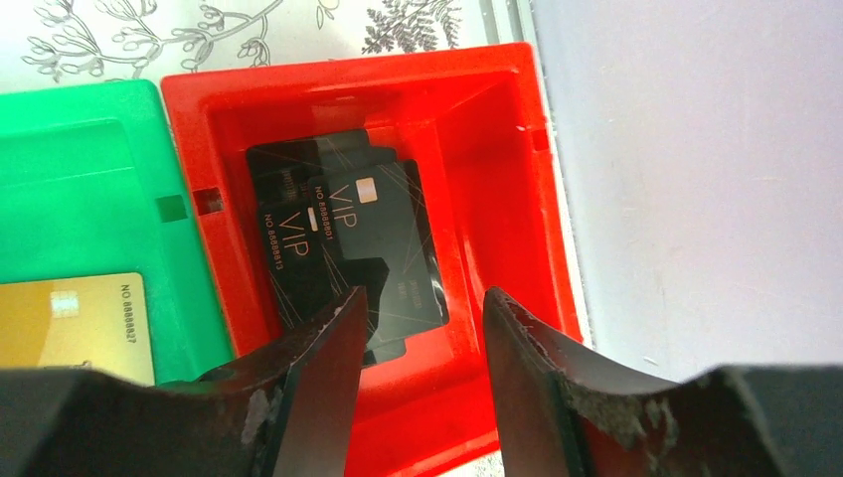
If this shot were printed on clear film and looked at from the front, would the thin credit card at (x=376, y=226) appear on the right or left of the tan credit card at (x=75, y=318)?
A: left
B: right
Answer:
B: right
For an arm entering from the right edge of the camera's view, which of the tan credit card at (x=75, y=318) or the thin credit card at (x=376, y=226) is first in line?
A: the tan credit card
B: the thin credit card
Answer:
B: the thin credit card
